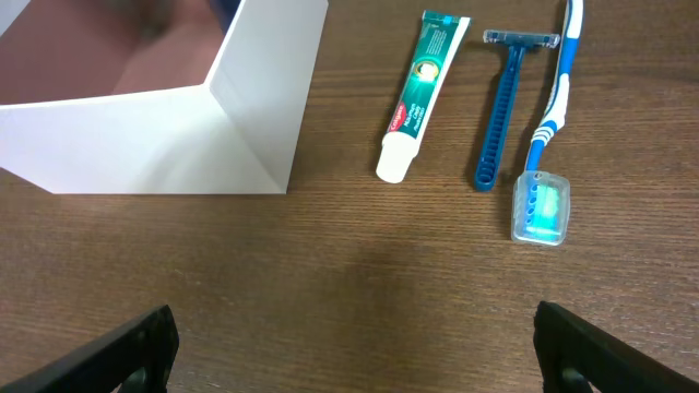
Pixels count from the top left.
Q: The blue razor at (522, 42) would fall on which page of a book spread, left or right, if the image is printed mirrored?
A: left
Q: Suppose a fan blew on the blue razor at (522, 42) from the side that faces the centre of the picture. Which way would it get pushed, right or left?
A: right
